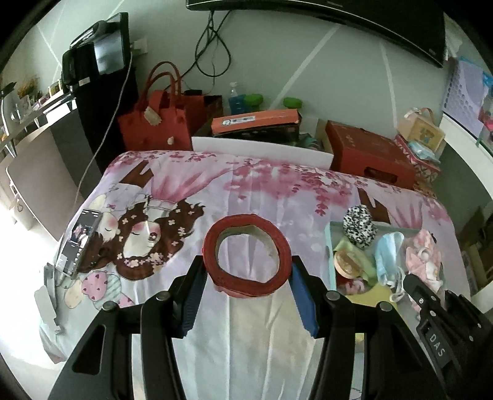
| the red tape roll real width | 54 mm |
| Distance (the red tape roll at (250, 224), the red felt bag at (165, 121)) | 533 mm |
| estimated depth of the red felt bag at (165, 121) | 497 mm |
| the red tape roll camera range | 123 mm |
